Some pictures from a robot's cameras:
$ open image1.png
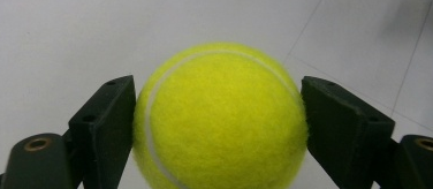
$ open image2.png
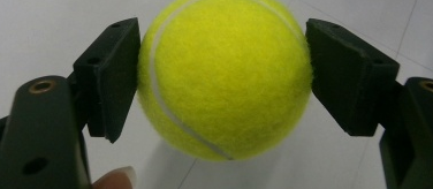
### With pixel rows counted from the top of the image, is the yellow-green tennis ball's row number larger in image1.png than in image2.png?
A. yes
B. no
A. yes

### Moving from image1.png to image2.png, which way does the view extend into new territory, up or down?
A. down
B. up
A. down

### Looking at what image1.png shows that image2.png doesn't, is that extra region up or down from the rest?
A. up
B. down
A. up

